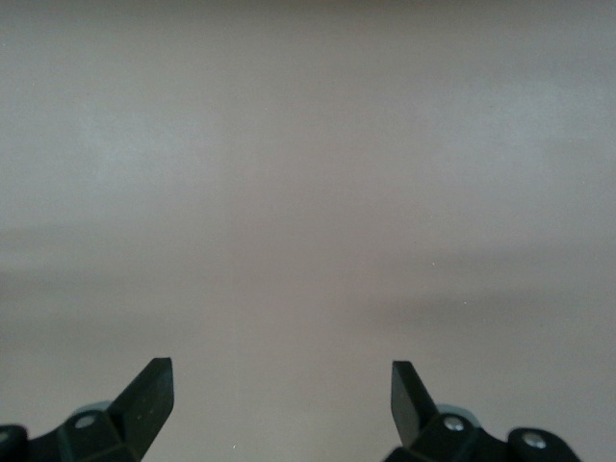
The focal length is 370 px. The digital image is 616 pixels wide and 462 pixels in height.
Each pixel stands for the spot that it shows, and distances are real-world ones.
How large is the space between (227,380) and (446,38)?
1.953 ft

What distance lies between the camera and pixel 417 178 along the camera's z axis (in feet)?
1.769

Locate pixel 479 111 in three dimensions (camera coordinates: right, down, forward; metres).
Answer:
(0.241, -0.173, 0.527)

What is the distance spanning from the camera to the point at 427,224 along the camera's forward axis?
0.548 m

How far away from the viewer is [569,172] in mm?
540

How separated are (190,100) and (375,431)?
0.576 metres

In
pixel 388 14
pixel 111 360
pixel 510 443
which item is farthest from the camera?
pixel 111 360

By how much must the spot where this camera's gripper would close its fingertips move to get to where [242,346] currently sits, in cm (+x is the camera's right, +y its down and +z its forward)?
(-9.4, 11.5, 40.4)

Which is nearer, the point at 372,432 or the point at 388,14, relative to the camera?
the point at 388,14

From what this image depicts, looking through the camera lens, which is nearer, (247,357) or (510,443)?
(510,443)

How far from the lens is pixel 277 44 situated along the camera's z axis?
0.512m

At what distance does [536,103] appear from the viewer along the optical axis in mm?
526

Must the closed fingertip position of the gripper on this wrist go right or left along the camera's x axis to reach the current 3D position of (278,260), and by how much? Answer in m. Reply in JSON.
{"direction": "left", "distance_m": 0.036}

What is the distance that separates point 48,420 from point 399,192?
2.117 ft

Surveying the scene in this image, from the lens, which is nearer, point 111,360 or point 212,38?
point 212,38

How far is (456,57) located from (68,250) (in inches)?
24.59

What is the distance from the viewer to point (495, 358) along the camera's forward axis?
0.576 meters

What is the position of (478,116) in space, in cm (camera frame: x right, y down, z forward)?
(24.0, -16.5, 52.8)

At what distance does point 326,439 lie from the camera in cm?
59.0

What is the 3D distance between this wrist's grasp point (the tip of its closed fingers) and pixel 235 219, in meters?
0.399

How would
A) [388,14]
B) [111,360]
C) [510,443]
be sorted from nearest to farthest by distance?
[510,443]
[388,14]
[111,360]

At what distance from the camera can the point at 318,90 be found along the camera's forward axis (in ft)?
1.709

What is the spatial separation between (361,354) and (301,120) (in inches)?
14.21

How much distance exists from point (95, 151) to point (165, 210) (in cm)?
12.7

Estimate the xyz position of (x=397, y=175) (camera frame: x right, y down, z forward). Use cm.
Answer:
(12.6, -8.2, 53.8)

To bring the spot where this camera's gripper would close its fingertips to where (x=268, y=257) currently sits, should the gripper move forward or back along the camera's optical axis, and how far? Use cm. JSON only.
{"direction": "forward", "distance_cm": 38.6}

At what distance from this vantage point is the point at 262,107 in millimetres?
523
